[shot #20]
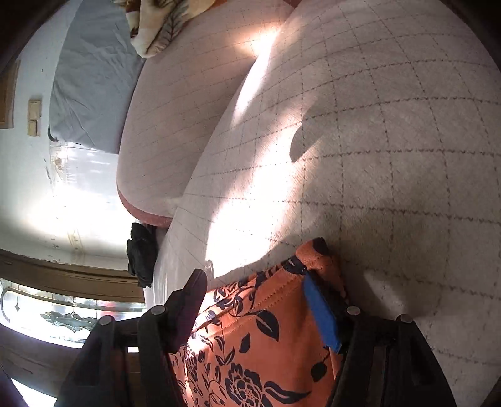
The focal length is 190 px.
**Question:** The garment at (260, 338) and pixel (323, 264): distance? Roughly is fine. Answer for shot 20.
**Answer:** 80 millimetres

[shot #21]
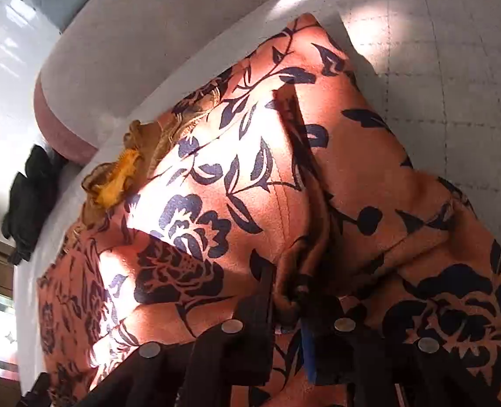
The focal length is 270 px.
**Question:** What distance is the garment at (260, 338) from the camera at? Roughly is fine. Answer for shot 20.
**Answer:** 130 millimetres

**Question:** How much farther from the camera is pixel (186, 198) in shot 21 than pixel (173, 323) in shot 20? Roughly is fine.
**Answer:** 77 millimetres

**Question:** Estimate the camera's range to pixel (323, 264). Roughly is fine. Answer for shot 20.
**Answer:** 105 millimetres

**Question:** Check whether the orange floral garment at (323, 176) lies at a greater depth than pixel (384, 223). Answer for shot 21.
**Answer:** yes

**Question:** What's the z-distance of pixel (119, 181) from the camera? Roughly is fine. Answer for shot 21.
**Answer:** 247 millimetres

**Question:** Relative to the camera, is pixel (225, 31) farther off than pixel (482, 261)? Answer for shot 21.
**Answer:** yes

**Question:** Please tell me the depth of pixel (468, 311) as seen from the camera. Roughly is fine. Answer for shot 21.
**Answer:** 64 millimetres

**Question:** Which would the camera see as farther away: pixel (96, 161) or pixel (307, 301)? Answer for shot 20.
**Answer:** pixel (96, 161)

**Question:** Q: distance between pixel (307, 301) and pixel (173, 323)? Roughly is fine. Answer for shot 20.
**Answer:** 79 millimetres

